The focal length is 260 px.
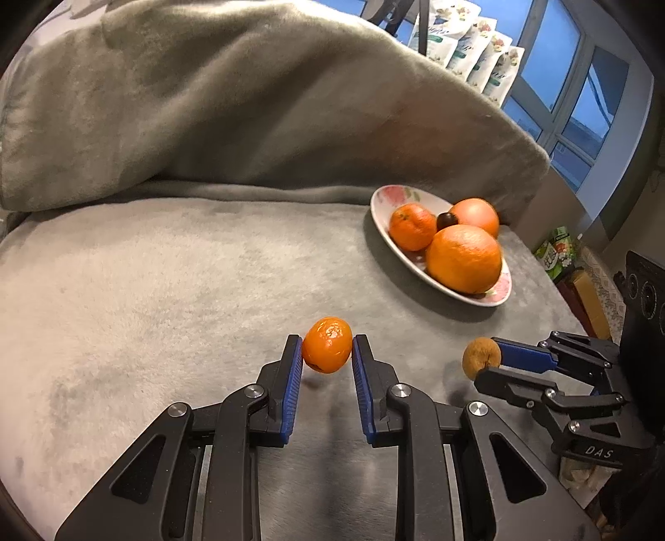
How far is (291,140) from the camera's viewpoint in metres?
0.218

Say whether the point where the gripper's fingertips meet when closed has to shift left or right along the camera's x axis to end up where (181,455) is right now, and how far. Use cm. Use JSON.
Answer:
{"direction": "left", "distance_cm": 4.0}

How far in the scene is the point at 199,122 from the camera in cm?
16.2

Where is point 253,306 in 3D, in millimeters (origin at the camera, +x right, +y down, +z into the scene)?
(-48, 19, 159)

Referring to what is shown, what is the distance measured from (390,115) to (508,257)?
288 millimetres

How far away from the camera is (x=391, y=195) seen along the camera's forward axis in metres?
0.272

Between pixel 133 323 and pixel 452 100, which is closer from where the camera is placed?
pixel 133 323

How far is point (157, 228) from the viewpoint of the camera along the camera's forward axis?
174 mm

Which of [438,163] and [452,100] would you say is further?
[438,163]

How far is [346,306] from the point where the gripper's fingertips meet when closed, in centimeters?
5.4

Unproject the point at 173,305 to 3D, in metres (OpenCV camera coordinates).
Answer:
(-0.097, 0.018, 0.140)

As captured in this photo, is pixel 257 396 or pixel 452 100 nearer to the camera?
pixel 257 396

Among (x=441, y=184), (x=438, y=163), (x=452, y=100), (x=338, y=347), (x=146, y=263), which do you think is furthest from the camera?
(x=441, y=184)

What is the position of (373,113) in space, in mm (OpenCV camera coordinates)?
(45, -156, 206)

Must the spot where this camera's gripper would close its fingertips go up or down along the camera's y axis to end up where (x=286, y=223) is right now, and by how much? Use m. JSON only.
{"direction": "up", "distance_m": 0.082}

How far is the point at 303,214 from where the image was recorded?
242mm

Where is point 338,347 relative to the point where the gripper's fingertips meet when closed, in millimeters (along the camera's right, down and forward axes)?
(5, -2, -17)

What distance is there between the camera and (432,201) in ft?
0.984

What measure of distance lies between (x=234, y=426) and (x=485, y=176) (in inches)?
16.85

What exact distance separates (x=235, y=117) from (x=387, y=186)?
0.577 ft

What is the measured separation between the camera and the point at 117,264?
141 mm

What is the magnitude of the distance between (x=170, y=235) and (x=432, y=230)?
0.215 meters

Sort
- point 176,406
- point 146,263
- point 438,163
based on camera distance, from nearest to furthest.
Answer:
point 176,406 → point 146,263 → point 438,163

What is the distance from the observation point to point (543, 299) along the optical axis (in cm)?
28.9

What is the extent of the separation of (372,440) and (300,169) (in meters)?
0.246

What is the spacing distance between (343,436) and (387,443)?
6.2 centimetres

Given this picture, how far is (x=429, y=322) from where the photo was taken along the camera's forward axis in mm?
193
